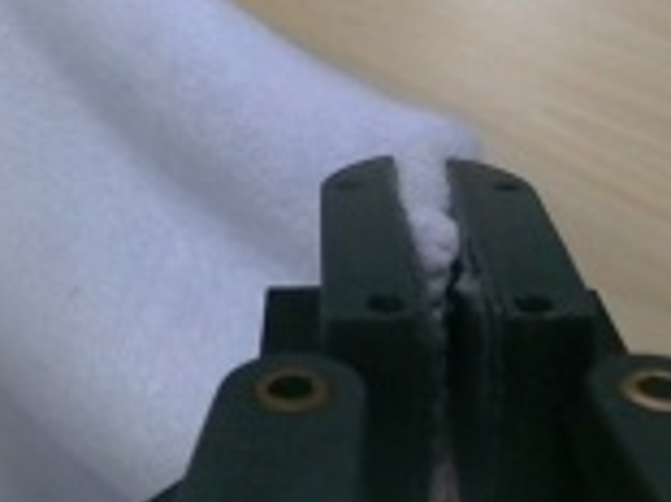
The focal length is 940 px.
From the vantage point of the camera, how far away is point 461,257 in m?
0.094

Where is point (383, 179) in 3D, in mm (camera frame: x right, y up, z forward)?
(5, 8, 105)

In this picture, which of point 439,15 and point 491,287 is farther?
point 439,15

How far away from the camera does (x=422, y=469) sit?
8.0 centimetres

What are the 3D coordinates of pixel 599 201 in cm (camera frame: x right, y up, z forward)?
(8.6, 1.7, 30.8)

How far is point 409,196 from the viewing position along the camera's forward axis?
0.113m

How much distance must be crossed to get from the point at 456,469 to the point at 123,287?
10.1cm

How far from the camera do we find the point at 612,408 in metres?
0.068

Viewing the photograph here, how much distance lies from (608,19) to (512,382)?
12.58 inches

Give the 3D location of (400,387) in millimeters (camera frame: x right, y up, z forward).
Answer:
(5, -11, 79)

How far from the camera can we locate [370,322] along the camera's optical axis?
0.078 meters

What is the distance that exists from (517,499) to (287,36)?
33.0cm

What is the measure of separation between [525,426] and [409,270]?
0.054ft

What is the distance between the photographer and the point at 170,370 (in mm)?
172

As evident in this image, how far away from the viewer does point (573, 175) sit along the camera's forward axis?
316 mm

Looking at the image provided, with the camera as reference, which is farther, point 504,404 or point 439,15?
point 439,15

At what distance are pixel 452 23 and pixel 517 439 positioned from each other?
0.320m

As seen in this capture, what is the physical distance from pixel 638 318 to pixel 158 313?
0.161 metres

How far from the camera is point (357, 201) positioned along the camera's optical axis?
0.098 meters

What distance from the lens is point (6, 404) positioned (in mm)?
288
